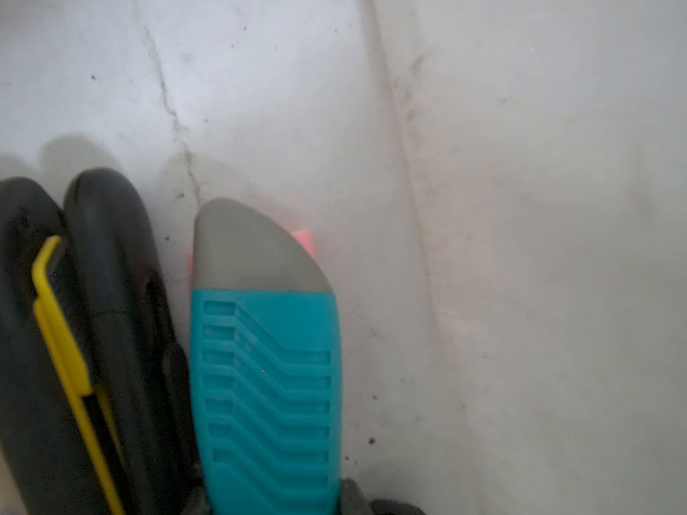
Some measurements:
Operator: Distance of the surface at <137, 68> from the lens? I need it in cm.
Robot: About 9.8 cm.
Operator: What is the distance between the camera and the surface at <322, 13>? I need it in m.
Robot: About 0.109 m.
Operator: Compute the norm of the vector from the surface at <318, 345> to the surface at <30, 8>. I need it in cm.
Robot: About 11.0 cm.
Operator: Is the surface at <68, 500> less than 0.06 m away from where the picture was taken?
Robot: No.
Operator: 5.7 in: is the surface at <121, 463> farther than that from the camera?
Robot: No.
